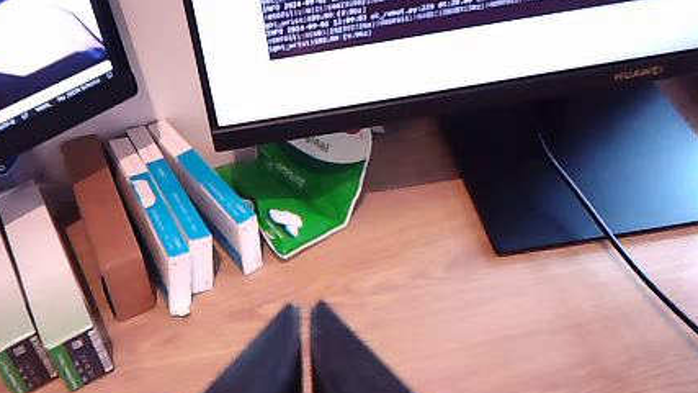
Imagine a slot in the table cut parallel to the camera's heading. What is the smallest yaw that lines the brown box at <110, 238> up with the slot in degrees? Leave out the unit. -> 22
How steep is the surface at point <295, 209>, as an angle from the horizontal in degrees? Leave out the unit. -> 13
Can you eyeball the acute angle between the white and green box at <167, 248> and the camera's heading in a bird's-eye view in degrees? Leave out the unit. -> 24
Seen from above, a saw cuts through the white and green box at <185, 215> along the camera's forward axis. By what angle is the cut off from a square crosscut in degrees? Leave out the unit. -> 64
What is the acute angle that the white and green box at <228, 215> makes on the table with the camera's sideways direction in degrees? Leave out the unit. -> 53
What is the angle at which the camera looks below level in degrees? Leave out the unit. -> 44
